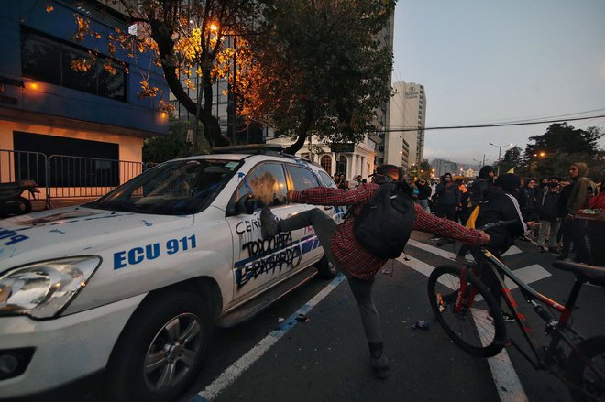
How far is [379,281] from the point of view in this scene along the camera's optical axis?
4.99 m

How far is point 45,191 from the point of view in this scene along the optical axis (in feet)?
21.4

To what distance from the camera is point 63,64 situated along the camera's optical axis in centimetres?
1202

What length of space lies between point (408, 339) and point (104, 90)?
1578cm

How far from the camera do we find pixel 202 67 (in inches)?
270

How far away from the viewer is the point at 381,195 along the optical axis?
2346 millimetres

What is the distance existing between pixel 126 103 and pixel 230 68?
6719mm

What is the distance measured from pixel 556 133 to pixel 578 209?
215 feet

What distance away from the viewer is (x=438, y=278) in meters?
3.47

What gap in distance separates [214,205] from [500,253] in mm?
3280

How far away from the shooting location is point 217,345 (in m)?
2.92

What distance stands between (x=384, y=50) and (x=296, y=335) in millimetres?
9414

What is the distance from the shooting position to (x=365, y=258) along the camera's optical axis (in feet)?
8.08

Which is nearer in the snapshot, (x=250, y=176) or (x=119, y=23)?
(x=250, y=176)

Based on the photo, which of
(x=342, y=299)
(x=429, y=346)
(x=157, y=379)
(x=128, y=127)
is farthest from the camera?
(x=128, y=127)

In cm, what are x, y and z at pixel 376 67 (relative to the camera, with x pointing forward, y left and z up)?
(927, -230, 417)

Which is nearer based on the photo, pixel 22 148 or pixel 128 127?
pixel 22 148

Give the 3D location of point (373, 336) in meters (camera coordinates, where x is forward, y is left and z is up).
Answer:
(2.57, -0.61, -1.17)

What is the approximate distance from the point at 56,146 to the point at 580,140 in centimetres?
6868

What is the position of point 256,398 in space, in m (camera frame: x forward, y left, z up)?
(2.21, 0.34, -1.48)

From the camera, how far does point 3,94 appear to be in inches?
398

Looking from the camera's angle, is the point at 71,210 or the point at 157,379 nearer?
the point at 157,379

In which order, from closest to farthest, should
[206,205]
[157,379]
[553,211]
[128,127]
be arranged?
[157,379] < [206,205] < [553,211] < [128,127]
